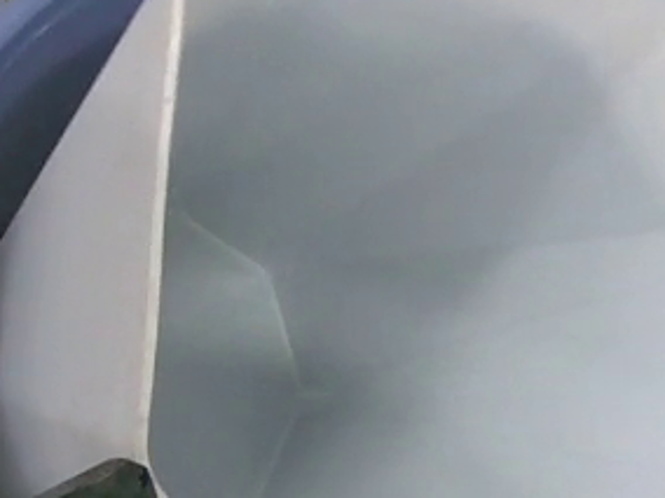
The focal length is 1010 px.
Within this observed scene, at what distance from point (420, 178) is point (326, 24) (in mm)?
95

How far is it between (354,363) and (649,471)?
16.3cm

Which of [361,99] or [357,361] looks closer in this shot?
[361,99]

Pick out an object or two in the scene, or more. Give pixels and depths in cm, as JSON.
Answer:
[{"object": "white container", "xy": [513, 265], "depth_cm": 35.7}]

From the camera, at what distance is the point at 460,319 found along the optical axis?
0.38 meters

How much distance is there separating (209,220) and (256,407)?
8.6cm

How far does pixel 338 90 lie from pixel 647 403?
0.459 feet

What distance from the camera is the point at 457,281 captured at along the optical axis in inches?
14.95

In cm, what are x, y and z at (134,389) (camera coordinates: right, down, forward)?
(-3.1, 2.3, 16.5)

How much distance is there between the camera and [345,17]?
285mm

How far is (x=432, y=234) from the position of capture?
15.12 inches

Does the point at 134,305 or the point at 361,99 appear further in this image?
the point at 361,99

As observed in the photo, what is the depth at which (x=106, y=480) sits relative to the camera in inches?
5.25

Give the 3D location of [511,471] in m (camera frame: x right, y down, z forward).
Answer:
(0.062, 0.077, 0.339)

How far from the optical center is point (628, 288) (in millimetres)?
320

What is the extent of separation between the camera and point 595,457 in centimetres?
31.7

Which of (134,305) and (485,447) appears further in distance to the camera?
(485,447)

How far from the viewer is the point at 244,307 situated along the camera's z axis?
478mm
